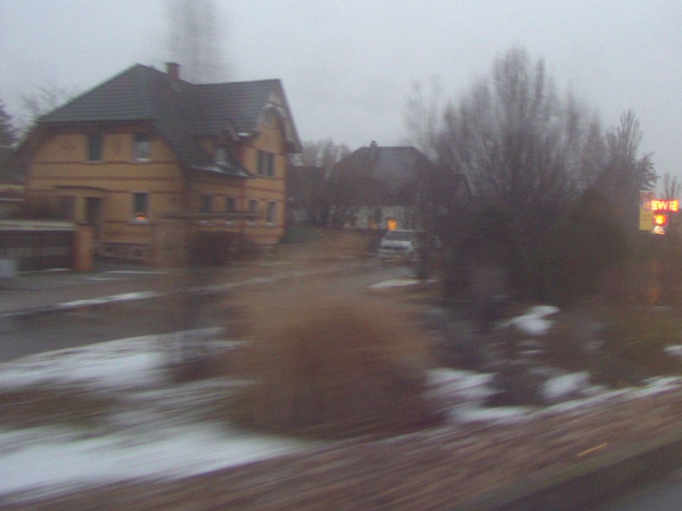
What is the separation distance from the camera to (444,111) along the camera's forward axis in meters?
19.0

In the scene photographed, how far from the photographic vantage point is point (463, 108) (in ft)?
62.4

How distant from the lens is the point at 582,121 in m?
17.6

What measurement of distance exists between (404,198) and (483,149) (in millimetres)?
2722

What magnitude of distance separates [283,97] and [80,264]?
53.7ft

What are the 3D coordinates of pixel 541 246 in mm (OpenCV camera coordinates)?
(4982, -206, 14635)

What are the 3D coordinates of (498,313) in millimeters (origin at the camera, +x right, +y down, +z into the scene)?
(2422, 851, 9168)

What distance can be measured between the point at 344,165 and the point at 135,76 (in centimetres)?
3958

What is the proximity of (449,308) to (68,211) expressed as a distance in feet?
68.8

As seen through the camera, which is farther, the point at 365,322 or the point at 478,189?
the point at 478,189

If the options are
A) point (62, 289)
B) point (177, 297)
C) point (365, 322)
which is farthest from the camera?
point (62, 289)

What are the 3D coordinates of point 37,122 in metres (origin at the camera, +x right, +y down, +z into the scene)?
(-15.08, -6.50, 32.40)

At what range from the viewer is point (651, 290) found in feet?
27.7

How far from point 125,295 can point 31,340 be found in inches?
193

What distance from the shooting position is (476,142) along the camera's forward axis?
17100 mm

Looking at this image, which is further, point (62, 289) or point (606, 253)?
point (62, 289)

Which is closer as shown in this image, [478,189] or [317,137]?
[478,189]

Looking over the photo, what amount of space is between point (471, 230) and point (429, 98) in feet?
30.3

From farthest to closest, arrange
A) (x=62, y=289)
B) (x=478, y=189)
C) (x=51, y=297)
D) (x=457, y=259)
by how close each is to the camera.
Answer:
(x=478, y=189), (x=62, y=289), (x=51, y=297), (x=457, y=259)

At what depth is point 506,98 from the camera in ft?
55.4

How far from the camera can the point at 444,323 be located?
33.3ft

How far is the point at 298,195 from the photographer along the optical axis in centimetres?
4457

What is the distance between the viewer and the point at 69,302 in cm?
1509
